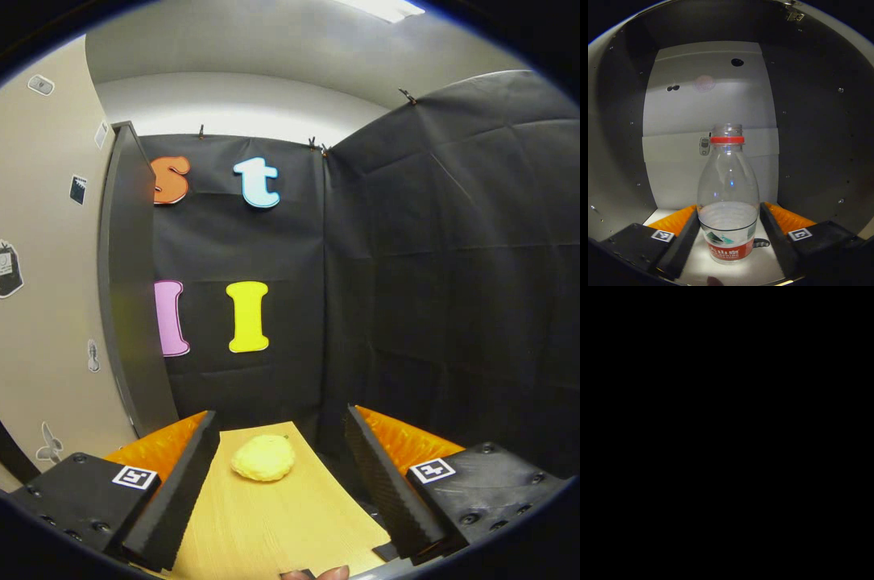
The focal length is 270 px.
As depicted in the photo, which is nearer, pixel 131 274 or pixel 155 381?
pixel 131 274

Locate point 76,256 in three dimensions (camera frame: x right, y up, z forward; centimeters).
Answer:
(-25.8, 4.9, 23.3)

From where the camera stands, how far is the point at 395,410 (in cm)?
64.4

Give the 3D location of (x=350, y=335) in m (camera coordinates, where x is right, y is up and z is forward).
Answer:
(0.210, -0.176, 0.852)

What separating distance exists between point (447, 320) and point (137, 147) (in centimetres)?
78.9

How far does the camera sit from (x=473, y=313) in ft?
1.487

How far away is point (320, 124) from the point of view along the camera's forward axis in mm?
1022

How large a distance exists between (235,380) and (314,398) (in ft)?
1.151

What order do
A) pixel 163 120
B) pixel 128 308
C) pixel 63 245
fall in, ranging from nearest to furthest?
pixel 63 245, pixel 128 308, pixel 163 120

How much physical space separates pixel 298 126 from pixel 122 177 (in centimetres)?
97.4

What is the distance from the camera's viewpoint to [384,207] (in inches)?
27.16

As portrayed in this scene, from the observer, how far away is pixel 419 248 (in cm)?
59.4

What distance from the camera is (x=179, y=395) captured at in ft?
2.597

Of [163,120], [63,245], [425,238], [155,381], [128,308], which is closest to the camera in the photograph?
[63,245]

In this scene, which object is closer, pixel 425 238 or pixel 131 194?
pixel 131 194

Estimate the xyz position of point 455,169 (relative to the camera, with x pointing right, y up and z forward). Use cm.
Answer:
(39.0, 32.2, 44.8)

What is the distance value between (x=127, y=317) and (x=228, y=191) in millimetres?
657

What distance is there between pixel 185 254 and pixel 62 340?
2.119ft

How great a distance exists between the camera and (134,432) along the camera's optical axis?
0.306 metres

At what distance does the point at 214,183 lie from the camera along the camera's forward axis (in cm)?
82.1

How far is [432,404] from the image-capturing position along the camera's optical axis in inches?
20.77

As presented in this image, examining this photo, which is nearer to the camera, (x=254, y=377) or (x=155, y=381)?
(x=155, y=381)

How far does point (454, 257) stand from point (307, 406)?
848mm
